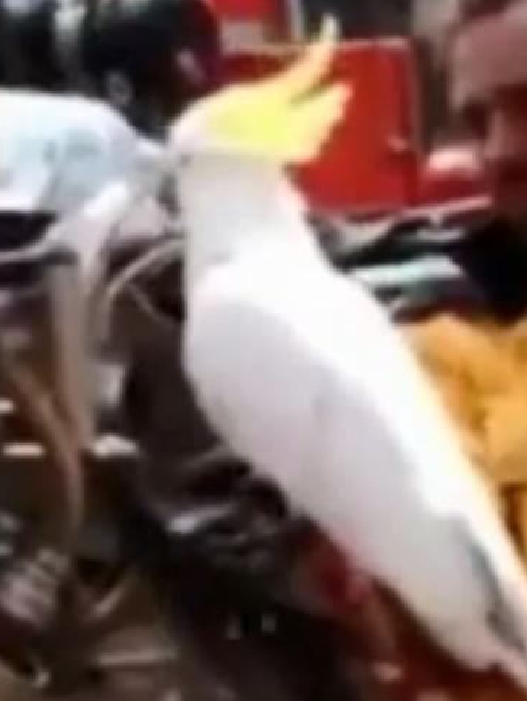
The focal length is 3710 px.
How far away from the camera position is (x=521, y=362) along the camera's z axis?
304 cm

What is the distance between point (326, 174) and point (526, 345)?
281 centimetres

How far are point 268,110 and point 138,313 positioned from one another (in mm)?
422

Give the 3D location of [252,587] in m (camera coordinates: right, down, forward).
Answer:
(-0.01, 0.20, 3.14)

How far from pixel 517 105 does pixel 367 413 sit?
12.4 inches

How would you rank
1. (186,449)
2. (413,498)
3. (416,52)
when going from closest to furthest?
(413,498), (186,449), (416,52)

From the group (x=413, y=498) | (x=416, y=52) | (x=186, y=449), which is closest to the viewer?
(x=413, y=498)

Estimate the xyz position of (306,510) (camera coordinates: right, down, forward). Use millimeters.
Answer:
(33, 125, 2899)

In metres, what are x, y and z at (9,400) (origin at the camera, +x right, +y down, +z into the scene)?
(-0.20, 0.04, 2.96)

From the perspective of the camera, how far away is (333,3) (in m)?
9.07

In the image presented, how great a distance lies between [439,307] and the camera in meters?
3.13

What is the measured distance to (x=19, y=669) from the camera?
3061 mm

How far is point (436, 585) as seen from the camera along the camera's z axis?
274 centimetres

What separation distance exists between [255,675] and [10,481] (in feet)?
0.95

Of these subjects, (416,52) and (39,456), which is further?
(416,52)

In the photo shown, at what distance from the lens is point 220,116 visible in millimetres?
2860

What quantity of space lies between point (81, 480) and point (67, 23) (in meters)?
1.95

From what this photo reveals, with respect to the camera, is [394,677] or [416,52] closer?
[394,677]

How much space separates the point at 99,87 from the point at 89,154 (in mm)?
1039

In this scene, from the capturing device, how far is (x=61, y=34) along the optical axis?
4922 mm

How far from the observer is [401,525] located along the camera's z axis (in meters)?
2.76

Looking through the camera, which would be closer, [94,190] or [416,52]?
[94,190]

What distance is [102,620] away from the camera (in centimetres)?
325
